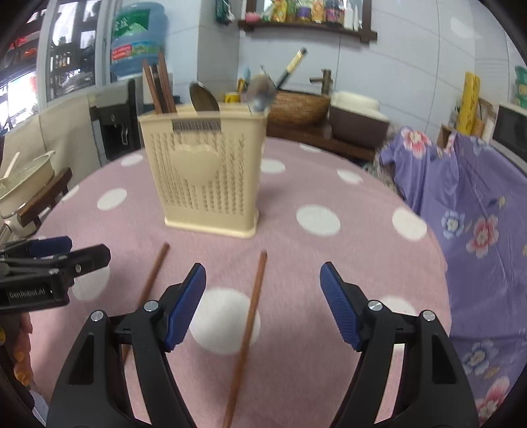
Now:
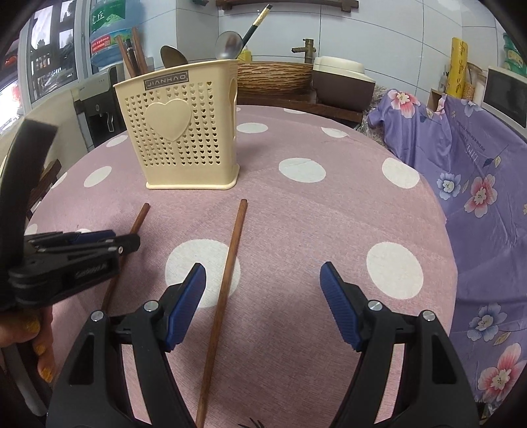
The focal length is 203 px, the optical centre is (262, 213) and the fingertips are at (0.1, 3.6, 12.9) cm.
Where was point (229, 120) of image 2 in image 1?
[257, 172]
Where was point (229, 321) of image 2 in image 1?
[249, 367]
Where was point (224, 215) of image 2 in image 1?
[245, 266]
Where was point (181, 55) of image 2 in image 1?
[212, 97]
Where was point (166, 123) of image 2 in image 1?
[193, 169]
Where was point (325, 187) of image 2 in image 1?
[339, 240]
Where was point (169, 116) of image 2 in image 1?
[197, 163]
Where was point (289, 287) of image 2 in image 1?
[303, 340]
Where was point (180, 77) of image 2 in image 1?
[212, 125]
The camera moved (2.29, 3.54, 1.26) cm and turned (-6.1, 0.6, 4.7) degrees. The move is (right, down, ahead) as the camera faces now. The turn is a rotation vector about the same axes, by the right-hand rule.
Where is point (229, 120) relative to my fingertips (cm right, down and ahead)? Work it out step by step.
Same point in image 1: (257, 172)
Lens distortion: too large to triangulate
Depth ≈ 20.0 cm
Right of the camera ≈ -3.5 cm
Down from the camera ≈ -9.9 cm
From the fingertips = (right, down, depth) - fingertips = (-3.5, -9.9, 20.0) - (0.1, 3.6, 12.9) = (-3.6, -13.5, 7.1) cm
If I closed now, would that point be between the fingertips? no
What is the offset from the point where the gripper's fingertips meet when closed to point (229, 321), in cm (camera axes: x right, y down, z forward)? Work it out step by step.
Same point in image 1: (249, 367)
Lens distortion: too large to triangulate
Depth ≈ 13.6 cm
Right of the camera ≈ -2.5 cm
Down from the camera ≈ 8.2 cm
From the fingertips = (right, down, depth) - fingertips = (-2.5, 8.2, 13.6) - (0.1, 3.6, 12.9) = (-2.6, 4.6, 0.7) cm
If I closed now, would that point be between the fingertips? no
